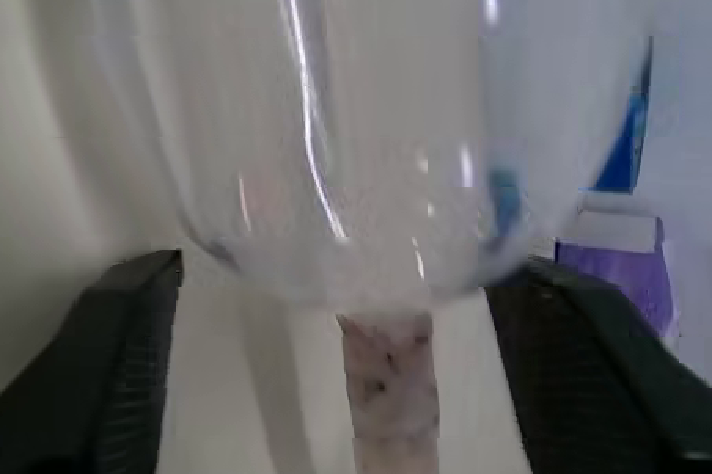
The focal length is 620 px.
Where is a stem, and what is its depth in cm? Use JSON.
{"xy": [387, 346], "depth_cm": 10.0}
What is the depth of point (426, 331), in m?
0.101
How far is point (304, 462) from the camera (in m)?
0.157
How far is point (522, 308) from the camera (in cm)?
8.3
